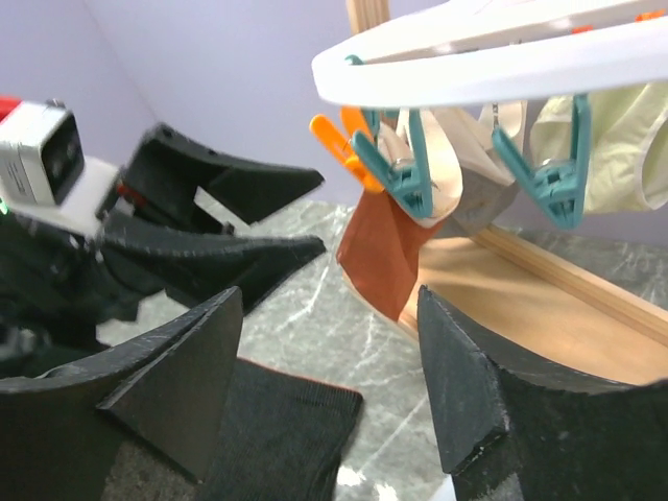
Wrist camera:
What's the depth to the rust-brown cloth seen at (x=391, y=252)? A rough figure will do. 46 centimeters.
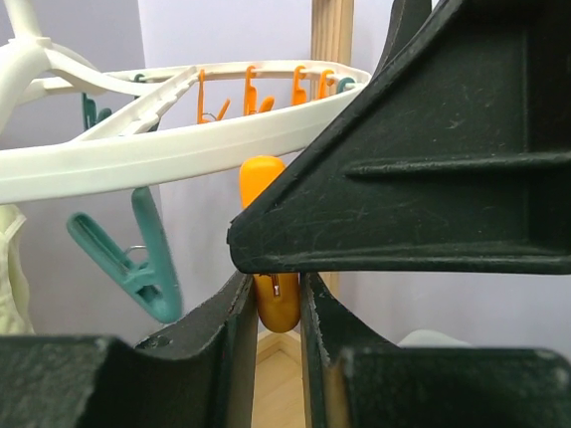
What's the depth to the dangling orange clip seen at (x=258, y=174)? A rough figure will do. 11 centimeters.
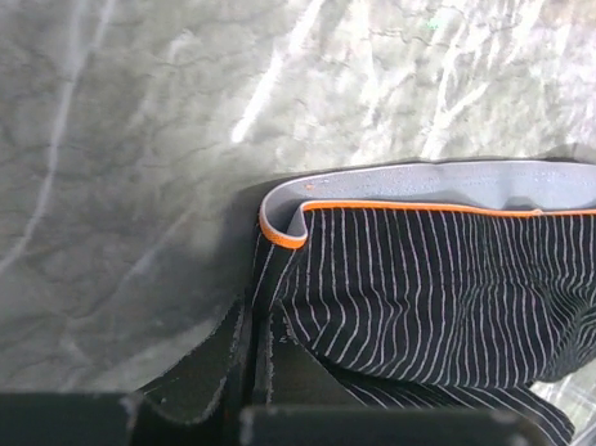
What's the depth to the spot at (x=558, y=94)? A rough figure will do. 23 centimeters.
